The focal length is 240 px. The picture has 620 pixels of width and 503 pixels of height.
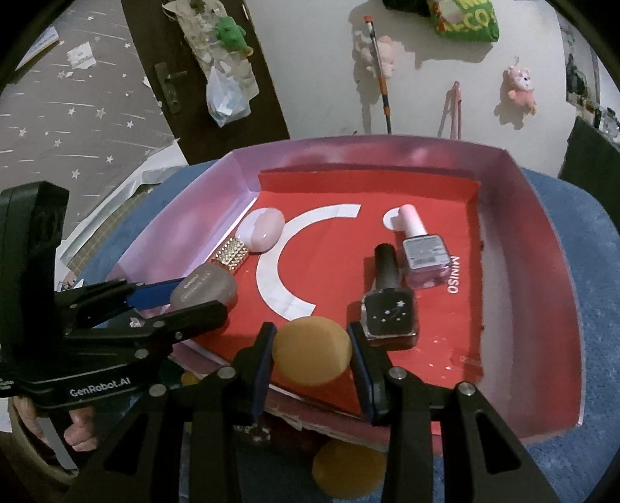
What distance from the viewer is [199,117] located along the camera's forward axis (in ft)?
2.644

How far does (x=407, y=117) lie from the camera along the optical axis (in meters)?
1.020

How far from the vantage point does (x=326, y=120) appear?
126.2cm

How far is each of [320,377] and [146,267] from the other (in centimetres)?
20.1

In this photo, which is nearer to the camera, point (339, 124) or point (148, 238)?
point (148, 238)

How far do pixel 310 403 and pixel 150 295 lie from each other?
14.1 centimetres

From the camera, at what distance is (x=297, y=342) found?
0.108 metres

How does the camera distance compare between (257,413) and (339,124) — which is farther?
(339,124)

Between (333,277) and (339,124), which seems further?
(339,124)

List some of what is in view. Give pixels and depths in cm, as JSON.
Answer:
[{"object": "dark nail polish bottle", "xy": [388, 306], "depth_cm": 13.4}, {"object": "case", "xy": [204, 288], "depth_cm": 15.0}, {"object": "pink nail polish bottle", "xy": [421, 252], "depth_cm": 15.4}, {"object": "tan round sponge", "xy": [312, 350], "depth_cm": 10.4}]

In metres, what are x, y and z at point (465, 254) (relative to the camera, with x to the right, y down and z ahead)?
(0.126, -0.012, 0.163)

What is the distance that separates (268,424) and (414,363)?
0.298 ft

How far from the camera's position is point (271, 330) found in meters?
0.110

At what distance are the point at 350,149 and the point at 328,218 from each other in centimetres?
7.7

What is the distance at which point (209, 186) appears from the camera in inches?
10.01

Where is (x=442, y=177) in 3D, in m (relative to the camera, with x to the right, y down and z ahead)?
(0.125, -0.087, 0.189)

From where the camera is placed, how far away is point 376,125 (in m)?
1.161

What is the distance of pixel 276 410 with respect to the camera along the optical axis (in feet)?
0.309
